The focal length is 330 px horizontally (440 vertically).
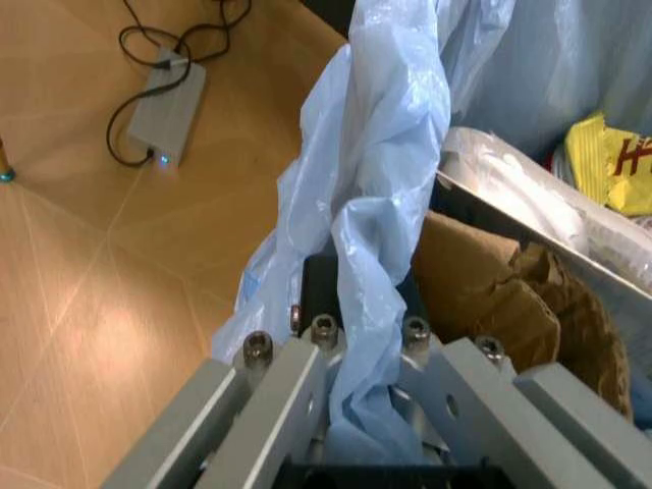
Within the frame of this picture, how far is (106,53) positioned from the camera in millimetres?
950

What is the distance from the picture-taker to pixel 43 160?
819 millimetres

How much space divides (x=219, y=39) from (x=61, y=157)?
551 millimetres

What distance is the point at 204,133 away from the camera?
1006mm

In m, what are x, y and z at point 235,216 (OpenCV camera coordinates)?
(-0.261, -0.065, 0.978)

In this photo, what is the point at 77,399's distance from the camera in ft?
2.366

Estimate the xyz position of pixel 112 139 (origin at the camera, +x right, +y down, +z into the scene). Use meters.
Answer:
(-0.572, -0.216, 0.890)

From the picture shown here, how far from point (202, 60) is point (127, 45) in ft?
0.687

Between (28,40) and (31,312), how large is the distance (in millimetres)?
557

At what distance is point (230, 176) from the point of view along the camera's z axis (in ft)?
3.293

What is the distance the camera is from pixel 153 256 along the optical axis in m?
0.861

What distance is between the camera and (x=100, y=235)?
2.704ft

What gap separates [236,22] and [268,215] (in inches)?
21.85

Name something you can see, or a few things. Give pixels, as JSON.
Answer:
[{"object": "yellow wrapper", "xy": [608, 164]}, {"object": "baggy light-blue liner", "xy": [379, 195]}]

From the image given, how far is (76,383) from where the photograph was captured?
728mm

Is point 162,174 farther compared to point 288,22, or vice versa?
point 288,22

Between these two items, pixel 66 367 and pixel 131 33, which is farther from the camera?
pixel 131 33
